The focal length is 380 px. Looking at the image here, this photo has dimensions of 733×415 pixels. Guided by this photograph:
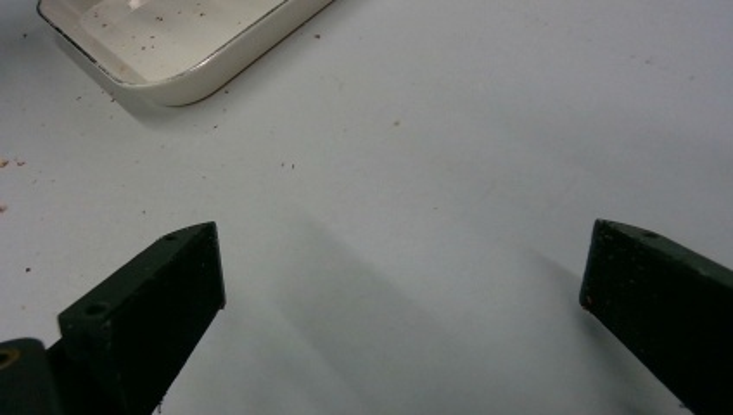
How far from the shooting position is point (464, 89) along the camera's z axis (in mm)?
147

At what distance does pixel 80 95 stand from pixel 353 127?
5.84 inches

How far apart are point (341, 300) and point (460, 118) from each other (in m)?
0.08

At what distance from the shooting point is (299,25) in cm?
18.4

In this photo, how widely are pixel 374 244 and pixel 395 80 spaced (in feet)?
0.25

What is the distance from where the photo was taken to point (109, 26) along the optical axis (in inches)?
8.42

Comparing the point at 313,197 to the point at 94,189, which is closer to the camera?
the point at 313,197

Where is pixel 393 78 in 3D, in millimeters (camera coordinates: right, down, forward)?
(11, -54, 157)

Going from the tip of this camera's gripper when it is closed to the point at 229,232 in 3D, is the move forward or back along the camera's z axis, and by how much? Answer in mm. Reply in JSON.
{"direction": "forward", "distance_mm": 19}

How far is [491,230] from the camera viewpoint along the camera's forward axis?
0.12 meters

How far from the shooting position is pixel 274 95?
16.4 centimetres

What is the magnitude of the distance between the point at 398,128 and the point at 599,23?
0.10 m

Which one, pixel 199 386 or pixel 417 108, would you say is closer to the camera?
pixel 199 386

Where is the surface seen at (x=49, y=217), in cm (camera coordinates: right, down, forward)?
(-12.7, 0.4, 15.0)

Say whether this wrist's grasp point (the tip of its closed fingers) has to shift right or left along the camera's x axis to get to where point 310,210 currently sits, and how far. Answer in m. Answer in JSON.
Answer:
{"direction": "left", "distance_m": 0.028}

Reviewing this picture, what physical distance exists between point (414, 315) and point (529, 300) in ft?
0.10

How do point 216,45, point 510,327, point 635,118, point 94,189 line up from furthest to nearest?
1. point 216,45
2. point 94,189
3. point 635,118
4. point 510,327

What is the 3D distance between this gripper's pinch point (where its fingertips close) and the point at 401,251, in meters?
0.009

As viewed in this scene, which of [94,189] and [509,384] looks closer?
[509,384]

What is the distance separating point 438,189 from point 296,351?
0.221 ft

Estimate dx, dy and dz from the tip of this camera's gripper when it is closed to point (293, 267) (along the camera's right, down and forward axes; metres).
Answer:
(-0.032, 0.013, 0.008)

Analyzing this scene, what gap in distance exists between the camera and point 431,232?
0.388 feet

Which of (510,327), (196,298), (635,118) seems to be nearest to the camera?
(196,298)

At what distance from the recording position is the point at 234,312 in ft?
0.38

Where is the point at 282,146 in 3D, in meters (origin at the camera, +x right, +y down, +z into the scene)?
(-0.033, -0.024, 0.148)

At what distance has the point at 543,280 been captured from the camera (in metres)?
0.10

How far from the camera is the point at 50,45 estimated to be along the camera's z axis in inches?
8.65
